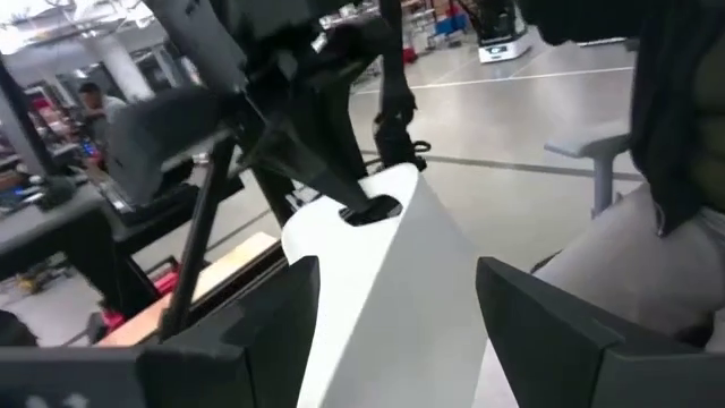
Operator: Find a person. Give the pixel, then the depth in mm.
Robot: x=668, y=227, 588 mm
Operator: How far is pixel x=660, y=84 from me, looking through this camera in mm? A rough figure will do. Digits only.
Robot: 612
Operator: Give me the depth of pixel x=482, y=158. [mm] A rough figure will do. Digits only.
Robot: 2436
